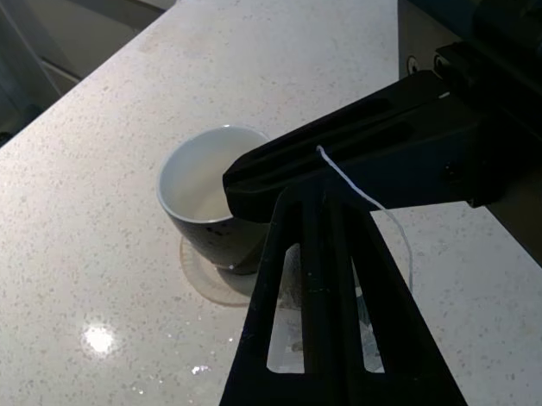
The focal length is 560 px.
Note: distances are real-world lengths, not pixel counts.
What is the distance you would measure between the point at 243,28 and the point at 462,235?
1.201ft

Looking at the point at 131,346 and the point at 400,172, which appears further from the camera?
the point at 131,346

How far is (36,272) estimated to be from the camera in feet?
1.66

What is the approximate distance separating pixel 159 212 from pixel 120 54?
0.849ft

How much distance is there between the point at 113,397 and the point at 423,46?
348 mm

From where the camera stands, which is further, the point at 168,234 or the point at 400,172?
the point at 168,234

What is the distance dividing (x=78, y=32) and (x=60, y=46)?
15.4cm

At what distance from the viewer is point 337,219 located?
0.374 feet

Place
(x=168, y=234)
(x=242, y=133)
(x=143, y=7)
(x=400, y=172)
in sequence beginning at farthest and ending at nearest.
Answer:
1. (x=143, y=7)
2. (x=168, y=234)
3. (x=242, y=133)
4. (x=400, y=172)

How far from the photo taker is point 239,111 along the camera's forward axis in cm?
57.9

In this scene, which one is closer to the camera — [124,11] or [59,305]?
[59,305]

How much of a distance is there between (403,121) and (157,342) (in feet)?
1.10

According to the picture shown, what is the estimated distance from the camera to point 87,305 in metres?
0.47

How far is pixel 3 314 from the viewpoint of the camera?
48.8 cm

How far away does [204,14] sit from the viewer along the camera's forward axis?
694 mm

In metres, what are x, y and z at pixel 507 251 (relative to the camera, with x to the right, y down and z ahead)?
(0.178, 0.036, 0.420)

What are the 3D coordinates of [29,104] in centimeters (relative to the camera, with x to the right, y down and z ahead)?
(-75.0, -30.5, 176.3)

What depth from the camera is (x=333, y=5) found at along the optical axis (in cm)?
65.2

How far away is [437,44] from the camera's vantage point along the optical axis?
0.18 meters

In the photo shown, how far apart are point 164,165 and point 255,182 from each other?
10.54 inches

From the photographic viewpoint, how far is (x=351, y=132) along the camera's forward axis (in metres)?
0.16

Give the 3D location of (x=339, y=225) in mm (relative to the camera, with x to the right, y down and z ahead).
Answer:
(14, 5, 113)

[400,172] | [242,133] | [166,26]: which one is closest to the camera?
[400,172]
